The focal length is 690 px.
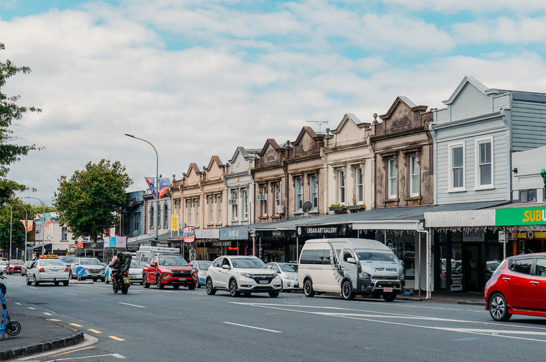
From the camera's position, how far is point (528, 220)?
2139 centimetres

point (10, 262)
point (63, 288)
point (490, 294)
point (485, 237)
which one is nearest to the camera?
point (490, 294)

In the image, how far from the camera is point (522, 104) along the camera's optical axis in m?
27.6

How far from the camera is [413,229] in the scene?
86.6 feet

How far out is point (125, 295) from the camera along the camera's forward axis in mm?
27375

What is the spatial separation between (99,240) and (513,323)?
225ft

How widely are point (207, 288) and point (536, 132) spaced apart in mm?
14634

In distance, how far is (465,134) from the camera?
95.8 ft

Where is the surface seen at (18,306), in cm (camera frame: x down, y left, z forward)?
(390, 787, 2147)

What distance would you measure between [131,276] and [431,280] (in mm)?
20753

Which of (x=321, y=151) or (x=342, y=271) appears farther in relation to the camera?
(x=321, y=151)

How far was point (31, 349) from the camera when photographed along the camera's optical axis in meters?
11.6

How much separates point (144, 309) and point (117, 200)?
49.8 meters

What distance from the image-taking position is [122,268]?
28.9 meters

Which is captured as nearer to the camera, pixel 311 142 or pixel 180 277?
pixel 180 277

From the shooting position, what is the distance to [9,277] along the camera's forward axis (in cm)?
5809

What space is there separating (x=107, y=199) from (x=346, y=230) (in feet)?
141

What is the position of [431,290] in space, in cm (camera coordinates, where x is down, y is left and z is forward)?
(477, -688, 3020)

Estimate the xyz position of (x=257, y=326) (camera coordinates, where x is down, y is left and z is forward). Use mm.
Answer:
(3124, 327, 14930)

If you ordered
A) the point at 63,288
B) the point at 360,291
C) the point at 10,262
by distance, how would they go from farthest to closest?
1. the point at 10,262
2. the point at 63,288
3. the point at 360,291

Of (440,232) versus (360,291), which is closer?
(360,291)

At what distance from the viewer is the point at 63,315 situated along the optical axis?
18422 millimetres

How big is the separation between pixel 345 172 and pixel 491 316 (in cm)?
2200
